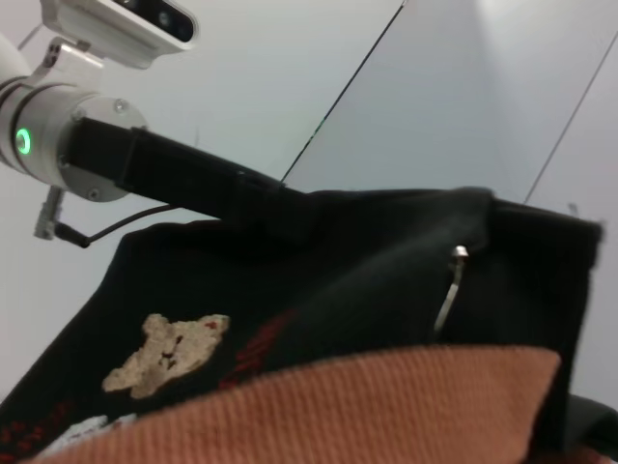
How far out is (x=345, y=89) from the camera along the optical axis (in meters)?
1.052

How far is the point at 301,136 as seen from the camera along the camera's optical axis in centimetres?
101.5

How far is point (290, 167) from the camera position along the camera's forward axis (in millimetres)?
1011

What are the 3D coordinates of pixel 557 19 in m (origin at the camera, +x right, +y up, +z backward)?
(0.357, 0.315, -0.870)

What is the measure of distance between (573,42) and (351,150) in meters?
0.357

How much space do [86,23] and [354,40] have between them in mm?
771

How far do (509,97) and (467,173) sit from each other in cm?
13.5

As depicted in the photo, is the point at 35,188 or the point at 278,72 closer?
the point at 35,188

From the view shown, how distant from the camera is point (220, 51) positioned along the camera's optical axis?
872 mm

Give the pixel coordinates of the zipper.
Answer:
(450,299)

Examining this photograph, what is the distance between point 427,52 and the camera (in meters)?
1.003

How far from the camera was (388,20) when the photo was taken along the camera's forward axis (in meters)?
1.088

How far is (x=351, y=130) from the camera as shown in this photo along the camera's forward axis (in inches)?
39.18

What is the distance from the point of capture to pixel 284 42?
0.944 metres

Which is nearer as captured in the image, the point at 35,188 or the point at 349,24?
the point at 35,188

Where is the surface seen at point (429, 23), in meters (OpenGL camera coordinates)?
(0.203, 0.373, -1.048)

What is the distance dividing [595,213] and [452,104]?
1.026 ft
